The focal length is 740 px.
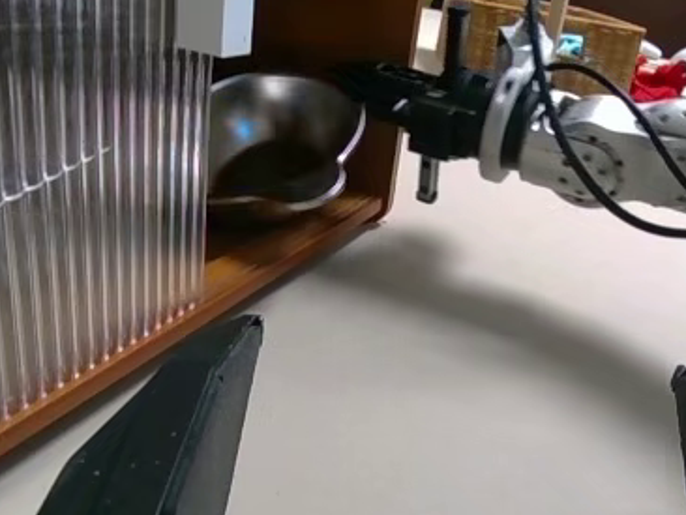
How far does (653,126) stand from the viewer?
14.16 inches

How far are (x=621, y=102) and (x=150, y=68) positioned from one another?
0.832ft

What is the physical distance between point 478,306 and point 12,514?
0.243 meters

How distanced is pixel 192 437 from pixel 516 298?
0.347m

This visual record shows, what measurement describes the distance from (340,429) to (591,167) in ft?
0.643

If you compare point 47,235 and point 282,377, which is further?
point 282,377

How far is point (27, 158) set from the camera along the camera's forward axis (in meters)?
0.222

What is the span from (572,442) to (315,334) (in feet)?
0.434

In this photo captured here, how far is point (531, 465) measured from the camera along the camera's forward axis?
28.2 cm

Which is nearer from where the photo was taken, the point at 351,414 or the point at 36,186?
the point at 36,186

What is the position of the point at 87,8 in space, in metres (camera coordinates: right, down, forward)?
(-0.073, -0.072, 0.228)

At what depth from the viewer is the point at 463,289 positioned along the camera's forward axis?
0.412m

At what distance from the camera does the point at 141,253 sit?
0.275 m

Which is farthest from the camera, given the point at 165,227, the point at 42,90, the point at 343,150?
the point at 343,150

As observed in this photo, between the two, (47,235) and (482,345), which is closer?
(47,235)

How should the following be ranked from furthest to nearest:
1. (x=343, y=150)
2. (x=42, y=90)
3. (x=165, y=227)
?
(x=343, y=150) > (x=165, y=227) > (x=42, y=90)

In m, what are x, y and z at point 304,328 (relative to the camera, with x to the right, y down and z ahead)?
(-0.018, 0.035, 0.366)

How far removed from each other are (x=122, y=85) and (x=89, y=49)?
1.7 cm

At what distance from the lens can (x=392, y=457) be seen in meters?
0.282

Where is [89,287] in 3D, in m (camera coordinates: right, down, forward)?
(-0.084, 0.011, 0.257)

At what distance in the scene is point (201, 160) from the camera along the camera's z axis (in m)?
0.295

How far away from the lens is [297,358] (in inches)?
13.43

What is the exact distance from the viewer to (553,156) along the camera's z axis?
0.391 m
